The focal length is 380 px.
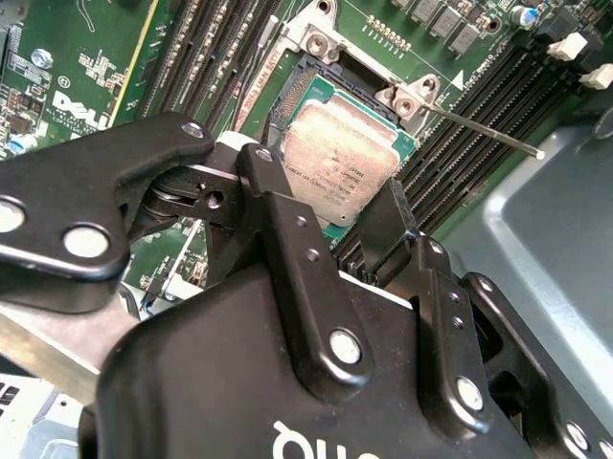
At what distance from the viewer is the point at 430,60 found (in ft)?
0.53

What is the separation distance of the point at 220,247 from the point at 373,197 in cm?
7.1

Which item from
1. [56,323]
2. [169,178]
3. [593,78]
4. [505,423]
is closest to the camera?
[56,323]

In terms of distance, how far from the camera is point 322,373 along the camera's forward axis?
0.200 ft

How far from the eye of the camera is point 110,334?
0.207ft

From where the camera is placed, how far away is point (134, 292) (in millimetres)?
235

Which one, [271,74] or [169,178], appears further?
[271,74]

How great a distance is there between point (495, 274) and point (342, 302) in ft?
0.40

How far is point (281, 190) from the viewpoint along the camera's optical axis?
10.3 cm

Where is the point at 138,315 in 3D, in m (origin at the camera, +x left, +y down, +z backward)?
(0.095, 0.050, -0.216)

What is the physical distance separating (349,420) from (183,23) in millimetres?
157

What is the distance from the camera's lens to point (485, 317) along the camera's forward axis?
115mm

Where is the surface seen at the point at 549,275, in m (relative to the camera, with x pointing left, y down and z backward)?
(-0.098, 0.019, -0.151)

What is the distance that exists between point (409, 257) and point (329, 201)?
0.04 m

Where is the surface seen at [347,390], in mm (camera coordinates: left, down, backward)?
(-7, 27, -62)

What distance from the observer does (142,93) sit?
0.16 m

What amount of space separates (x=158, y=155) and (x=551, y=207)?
0.16 metres

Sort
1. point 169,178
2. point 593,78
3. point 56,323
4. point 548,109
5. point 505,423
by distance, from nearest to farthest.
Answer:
point 56,323 < point 505,423 < point 169,178 < point 593,78 < point 548,109

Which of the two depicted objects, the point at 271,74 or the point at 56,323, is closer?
the point at 56,323

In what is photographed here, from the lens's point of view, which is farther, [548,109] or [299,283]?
[548,109]

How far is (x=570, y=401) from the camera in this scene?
0.09m

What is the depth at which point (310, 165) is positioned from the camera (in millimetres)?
148
